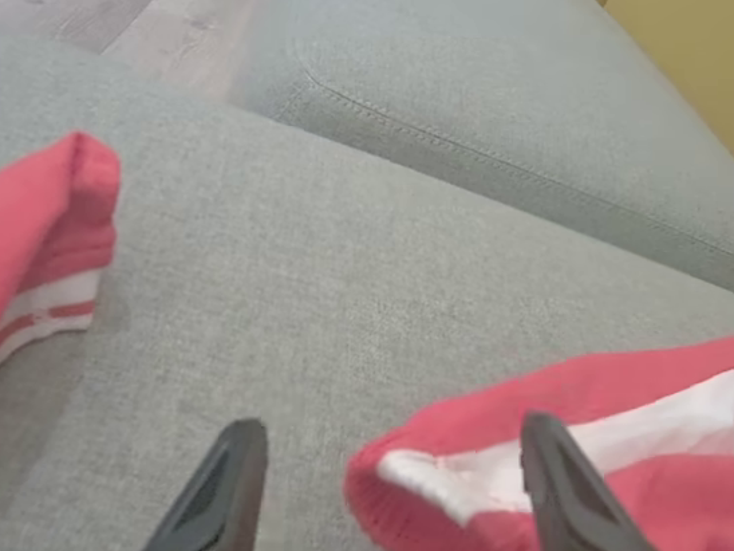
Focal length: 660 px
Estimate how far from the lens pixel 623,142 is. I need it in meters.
roughly 0.596 m
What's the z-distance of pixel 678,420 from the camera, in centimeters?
roughly 19.1 cm
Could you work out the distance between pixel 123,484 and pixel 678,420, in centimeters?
roughly 15.7 cm
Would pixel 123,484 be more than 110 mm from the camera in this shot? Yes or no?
yes
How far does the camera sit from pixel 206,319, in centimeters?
roughly 19.8 cm
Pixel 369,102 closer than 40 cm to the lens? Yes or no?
no
